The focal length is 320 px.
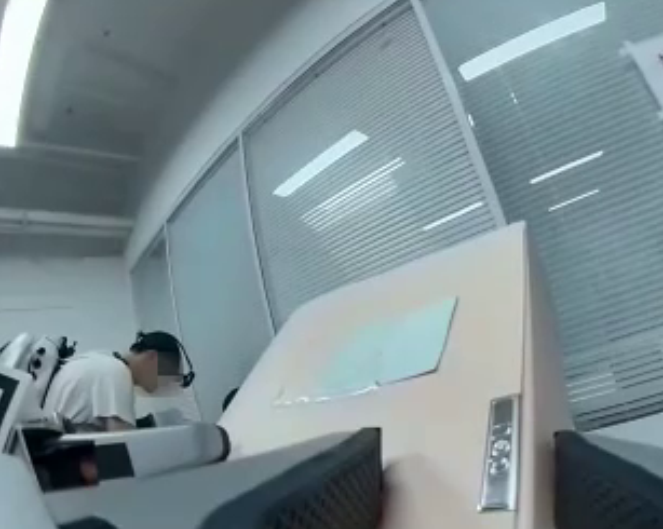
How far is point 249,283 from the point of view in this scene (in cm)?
162.7

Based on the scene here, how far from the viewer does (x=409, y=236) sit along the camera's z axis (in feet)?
3.29

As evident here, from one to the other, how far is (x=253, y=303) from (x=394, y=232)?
83.8cm

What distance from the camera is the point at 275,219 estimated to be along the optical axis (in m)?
1.50

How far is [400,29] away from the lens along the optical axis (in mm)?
1077

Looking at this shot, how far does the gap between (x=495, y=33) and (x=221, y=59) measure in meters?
1.94

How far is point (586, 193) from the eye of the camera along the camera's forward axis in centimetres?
62.8

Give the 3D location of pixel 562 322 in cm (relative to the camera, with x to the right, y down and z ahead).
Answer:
(57.1, 15.2, 66.8)

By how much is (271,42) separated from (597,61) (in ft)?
5.42

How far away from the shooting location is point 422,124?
98.5 centimetres

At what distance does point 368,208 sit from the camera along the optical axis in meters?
1.13

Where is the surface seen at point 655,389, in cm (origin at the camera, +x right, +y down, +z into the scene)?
(74.9, 31.9, 48.5)

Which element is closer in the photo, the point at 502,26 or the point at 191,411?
the point at 502,26

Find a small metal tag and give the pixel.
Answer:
(502, 450)

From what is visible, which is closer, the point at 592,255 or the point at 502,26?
the point at 592,255

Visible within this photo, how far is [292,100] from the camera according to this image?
4.872ft

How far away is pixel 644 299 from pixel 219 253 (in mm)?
1891
